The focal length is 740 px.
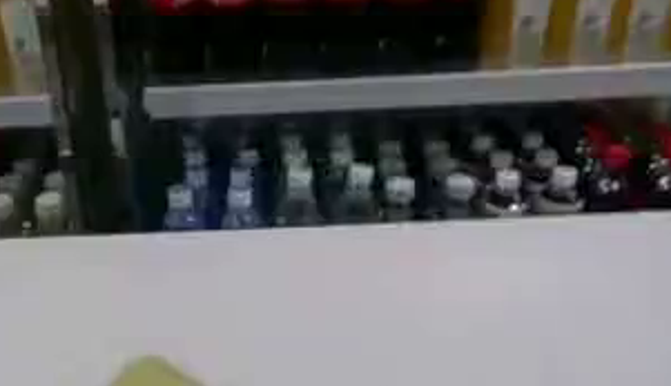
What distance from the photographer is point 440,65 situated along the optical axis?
0.976m

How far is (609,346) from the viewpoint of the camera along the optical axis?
37.3 cm

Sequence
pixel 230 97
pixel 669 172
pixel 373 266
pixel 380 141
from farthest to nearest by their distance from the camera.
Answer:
1. pixel 380 141
2. pixel 669 172
3. pixel 230 97
4. pixel 373 266

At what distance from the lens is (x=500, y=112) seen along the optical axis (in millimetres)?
1216

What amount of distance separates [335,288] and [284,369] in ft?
0.242

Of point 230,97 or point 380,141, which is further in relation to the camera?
point 380,141

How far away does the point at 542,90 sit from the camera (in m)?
0.981

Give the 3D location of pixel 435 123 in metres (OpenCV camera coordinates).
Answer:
(0.151, -0.105, 1.199)

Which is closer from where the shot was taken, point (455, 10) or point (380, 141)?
point (455, 10)

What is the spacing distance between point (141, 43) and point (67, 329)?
1.981ft

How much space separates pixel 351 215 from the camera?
3.398 ft

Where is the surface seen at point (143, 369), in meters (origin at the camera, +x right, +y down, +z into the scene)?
(-0.087, 0.080, 0.322)

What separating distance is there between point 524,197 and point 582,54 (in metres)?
0.193

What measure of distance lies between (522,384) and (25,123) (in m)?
0.773

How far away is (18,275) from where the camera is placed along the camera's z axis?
40.8 cm

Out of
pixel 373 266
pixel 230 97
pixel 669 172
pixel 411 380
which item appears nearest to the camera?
pixel 411 380

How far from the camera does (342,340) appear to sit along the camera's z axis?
368 millimetres

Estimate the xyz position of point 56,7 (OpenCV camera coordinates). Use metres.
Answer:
(-0.303, -0.201, 0.787)

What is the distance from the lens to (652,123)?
1.139 metres

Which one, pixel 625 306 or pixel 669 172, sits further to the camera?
pixel 669 172

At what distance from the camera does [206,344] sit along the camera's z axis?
36.0cm

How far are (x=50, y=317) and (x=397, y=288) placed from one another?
0.189m

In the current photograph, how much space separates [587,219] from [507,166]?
60.4 centimetres
